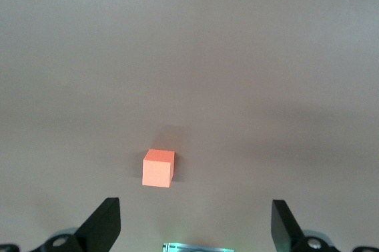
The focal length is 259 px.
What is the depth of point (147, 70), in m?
0.563
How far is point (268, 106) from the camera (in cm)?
58.7
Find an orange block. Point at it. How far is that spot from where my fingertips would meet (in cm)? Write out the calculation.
Where the fingertips would meet: at (198, 204), depth ≈ 16.4 cm
Orange block: at (159, 169), depth ≈ 55.9 cm
Forward = object depth - fingertip depth = 55.9 - 16.4 = 39.5 cm
Right of the fingertips ≈ -11.1 cm
Down from the fingertips ≈ 6.9 cm
Distance = √(forward² + right² + down²) = √(39.5² + (-11.1)² + 6.9²) = 41.6 cm
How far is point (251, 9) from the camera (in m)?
0.531
